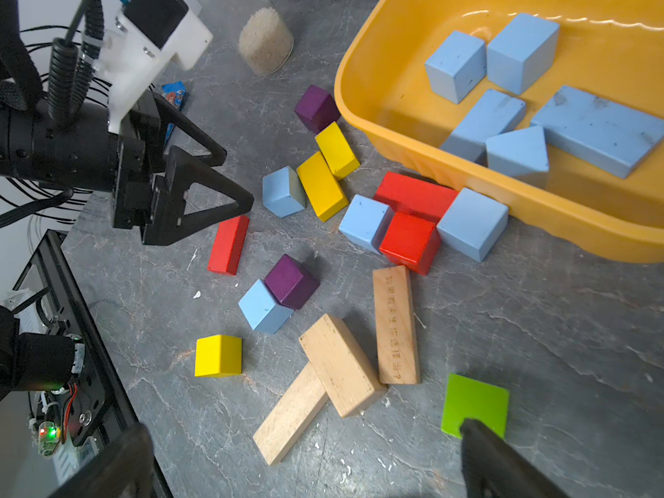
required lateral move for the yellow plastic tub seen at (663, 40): Right.
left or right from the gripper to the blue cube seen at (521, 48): Right.
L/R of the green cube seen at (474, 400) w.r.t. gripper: Right.
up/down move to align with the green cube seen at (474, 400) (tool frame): 54 mm down.
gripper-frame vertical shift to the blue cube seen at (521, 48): 108 mm up.
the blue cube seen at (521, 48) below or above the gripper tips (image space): Above.
